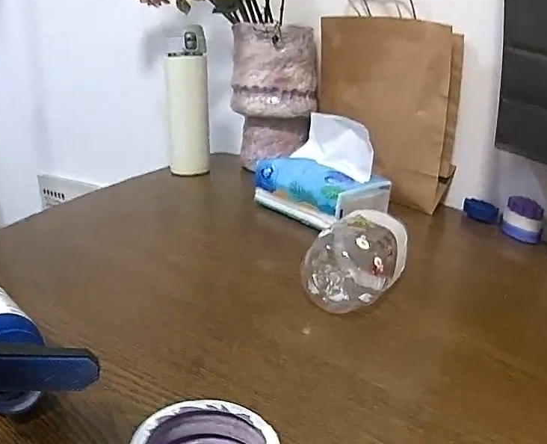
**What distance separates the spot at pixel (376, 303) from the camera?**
Approx. 37.4 cm

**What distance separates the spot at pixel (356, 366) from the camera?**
Approx. 29.5 cm

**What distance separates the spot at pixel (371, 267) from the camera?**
Approx. 34.1 cm

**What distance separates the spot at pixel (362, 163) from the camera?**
Approx. 51.4 cm

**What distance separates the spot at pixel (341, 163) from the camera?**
Approx. 53.3 cm

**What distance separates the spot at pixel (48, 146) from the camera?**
Approx. 124.6 cm

